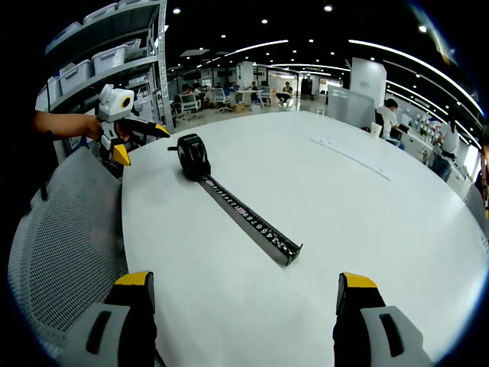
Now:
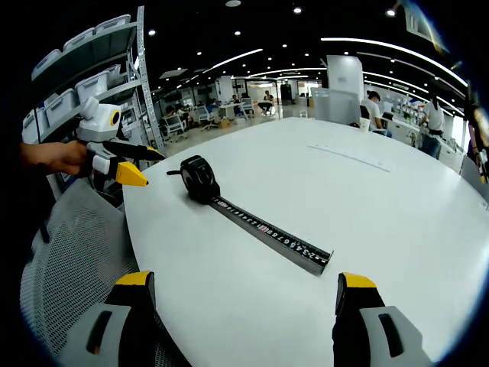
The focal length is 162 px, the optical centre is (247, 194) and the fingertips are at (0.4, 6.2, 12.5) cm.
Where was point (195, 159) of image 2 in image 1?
[191, 137]
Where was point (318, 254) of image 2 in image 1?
[287, 245]
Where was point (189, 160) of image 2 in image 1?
[185, 137]
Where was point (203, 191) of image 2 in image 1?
[194, 168]
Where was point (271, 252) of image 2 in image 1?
[244, 236]
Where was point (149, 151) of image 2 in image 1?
[156, 129]
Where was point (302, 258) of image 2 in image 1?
[271, 245]
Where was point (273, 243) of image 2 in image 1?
[247, 227]
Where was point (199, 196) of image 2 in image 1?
[188, 172]
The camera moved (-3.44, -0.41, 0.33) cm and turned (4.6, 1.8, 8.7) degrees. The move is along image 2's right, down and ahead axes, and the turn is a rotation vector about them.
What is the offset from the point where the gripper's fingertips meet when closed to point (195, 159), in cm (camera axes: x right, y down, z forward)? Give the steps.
In image 1: (191, 137)
Lens distortion: too large to triangulate
Depth ≈ 29.7 cm
Right of the camera ≈ -10.1 cm
Down from the camera ≈ -6.7 cm
From the fingertips = (right, down, depth) − fingertips = (-10.1, -6.7, 29.7) − (0.4, 6.2, 12.5) = (-10.5, -12.9, 17.2) cm
Between the fingers? no
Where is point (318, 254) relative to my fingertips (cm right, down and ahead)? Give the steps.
In image 1: (287, 245)
Lens distortion: too large to triangulate
Depth ≈ 17.5 cm
Right of the camera ≈ 8.7 cm
Down from the camera ≈ 7.4 cm
From the fingertips = (right, down, depth) − fingertips = (8.7, 7.4, 17.5) − (0.4, 6.2, 12.5) = (8.3, 1.2, 5.0) cm
Between the fingers? no
